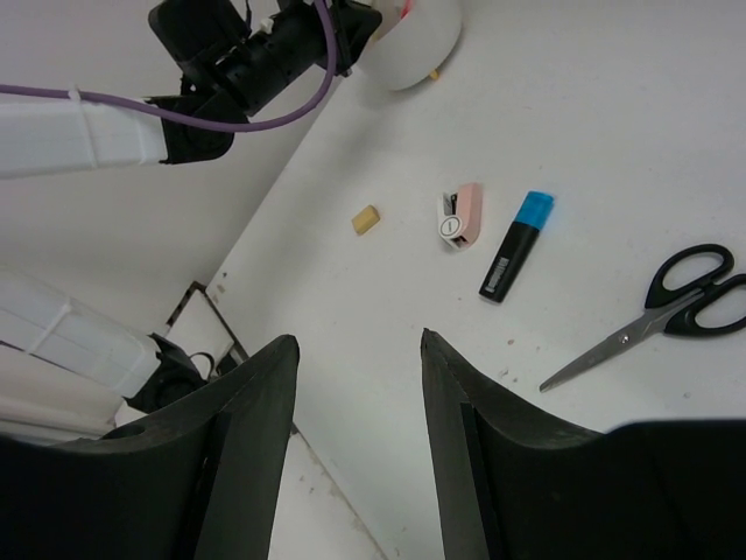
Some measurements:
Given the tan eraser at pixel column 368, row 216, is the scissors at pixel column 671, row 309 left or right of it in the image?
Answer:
right
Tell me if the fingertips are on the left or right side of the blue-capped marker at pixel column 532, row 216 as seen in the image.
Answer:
left
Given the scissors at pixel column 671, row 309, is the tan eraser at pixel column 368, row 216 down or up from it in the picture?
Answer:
up
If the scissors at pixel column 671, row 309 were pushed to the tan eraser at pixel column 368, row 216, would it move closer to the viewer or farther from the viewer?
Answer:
farther
